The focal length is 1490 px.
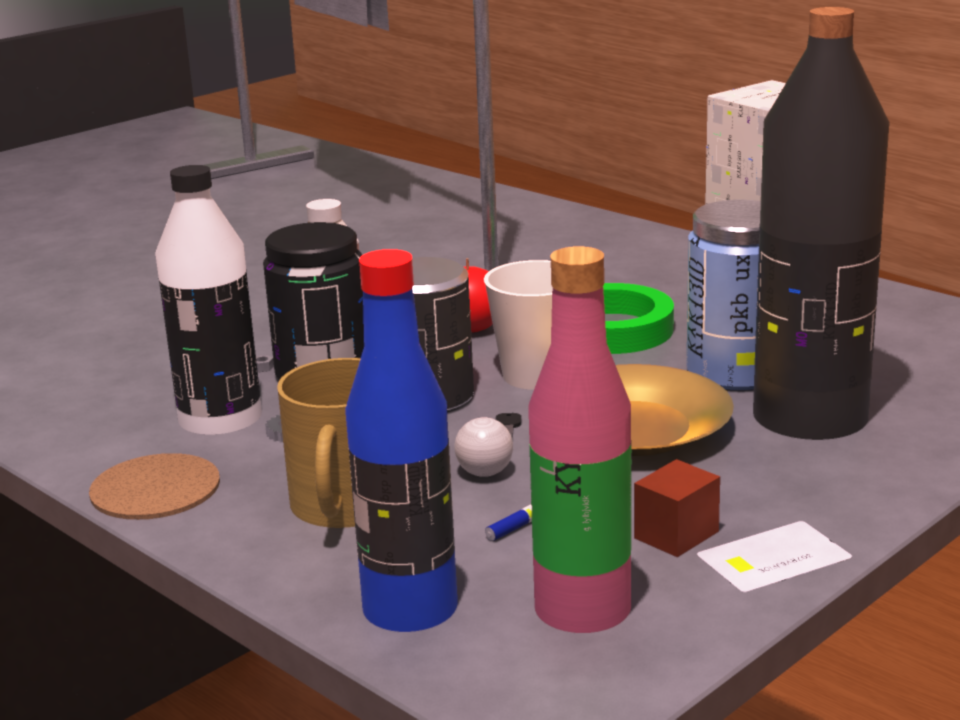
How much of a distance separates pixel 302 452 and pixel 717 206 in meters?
0.409

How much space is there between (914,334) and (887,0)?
9.068ft

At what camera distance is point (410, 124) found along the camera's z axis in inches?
222.89

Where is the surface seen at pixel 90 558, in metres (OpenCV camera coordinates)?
(-0.589, 0.300, 2.250)

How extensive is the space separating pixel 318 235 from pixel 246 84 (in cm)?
65.3

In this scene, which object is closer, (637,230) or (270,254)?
(270,254)

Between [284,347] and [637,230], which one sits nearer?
[284,347]

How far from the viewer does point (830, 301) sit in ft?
3.522

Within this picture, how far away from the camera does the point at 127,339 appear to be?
135.7cm

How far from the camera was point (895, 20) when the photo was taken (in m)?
3.818

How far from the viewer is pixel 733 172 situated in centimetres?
124.5

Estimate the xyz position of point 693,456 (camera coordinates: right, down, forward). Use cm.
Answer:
(15.8, 7.1, 110.2)

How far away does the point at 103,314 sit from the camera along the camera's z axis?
1416mm

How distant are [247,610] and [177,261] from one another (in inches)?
11.90

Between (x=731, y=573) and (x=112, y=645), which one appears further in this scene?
(x=112, y=645)

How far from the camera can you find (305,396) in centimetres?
106.2

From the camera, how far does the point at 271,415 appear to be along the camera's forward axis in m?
1.197
